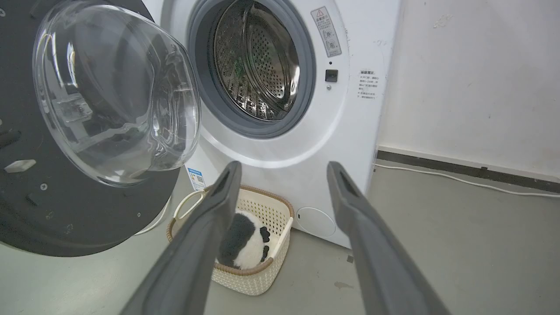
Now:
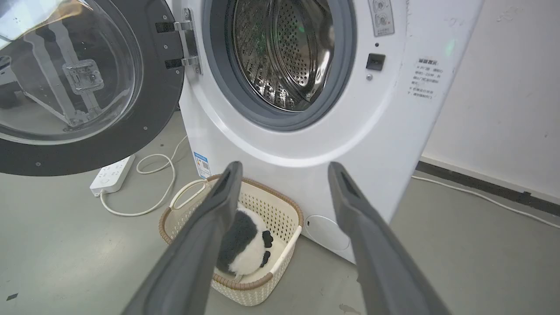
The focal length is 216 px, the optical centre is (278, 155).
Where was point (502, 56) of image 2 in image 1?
[442, 55]
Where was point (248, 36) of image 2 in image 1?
[227, 60]
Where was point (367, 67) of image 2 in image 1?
[326, 80]
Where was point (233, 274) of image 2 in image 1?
[238, 268]
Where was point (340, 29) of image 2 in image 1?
[302, 53]
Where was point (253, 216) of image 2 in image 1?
[250, 216]
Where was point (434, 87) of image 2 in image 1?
[374, 90]
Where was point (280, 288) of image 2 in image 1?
[281, 277]
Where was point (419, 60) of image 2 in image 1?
[361, 72]
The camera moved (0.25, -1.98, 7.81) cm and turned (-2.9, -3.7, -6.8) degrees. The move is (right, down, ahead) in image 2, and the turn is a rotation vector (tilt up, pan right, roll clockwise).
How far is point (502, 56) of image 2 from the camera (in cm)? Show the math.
Same point in image 1: (442, 55)
Lens distortion: too large to triangulate
Depth ≈ 56.7 cm
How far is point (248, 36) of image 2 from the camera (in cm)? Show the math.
Same point in image 1: (227, 60)
Lens distortion: small
With the camera's turn undone = (227, 60) rotated by (2.9, 3.7, 6.8) degrees = (253, 43)
Parallax in y = 43 − 36 = 7 px, too small to triangulate
Depth ≈ 56.5 cm
